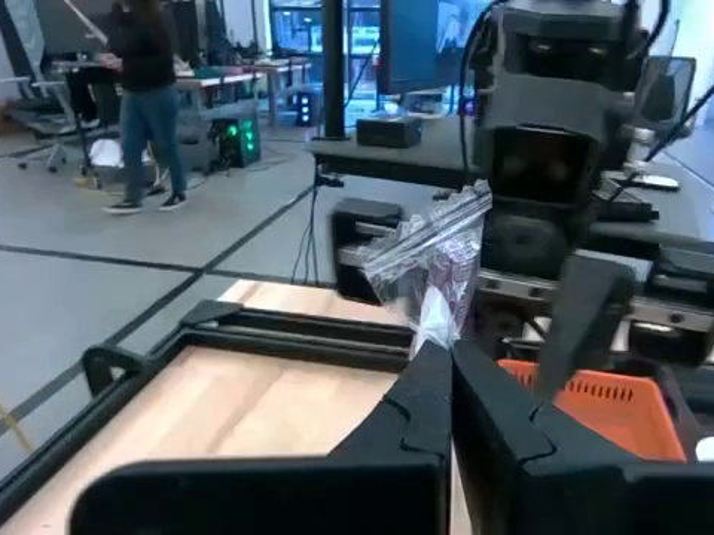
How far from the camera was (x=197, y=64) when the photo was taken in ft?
15.816

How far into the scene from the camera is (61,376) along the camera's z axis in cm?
194.2

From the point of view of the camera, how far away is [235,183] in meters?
4.430

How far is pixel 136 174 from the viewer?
3.769 m

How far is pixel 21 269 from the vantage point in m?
2.839

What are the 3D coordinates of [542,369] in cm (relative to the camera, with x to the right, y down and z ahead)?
(6.7, 3.7, 16.8)

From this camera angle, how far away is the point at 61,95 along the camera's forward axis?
4.190 metres

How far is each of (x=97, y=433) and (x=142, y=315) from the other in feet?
6.635

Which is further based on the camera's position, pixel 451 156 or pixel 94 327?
pixel 94 327

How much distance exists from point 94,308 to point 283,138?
3.571m

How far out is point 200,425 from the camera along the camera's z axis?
1.592 ft

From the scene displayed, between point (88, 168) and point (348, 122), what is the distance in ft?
12.557

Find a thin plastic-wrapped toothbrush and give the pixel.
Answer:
(435, 268)

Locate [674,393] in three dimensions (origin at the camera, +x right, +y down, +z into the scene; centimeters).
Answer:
(27.8, 11.0, 39.3)

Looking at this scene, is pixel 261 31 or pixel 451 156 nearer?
pixel 451 156

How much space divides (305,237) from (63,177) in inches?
108.07

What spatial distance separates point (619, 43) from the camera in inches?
8.60

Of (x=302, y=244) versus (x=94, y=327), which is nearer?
(x=94, y=327)
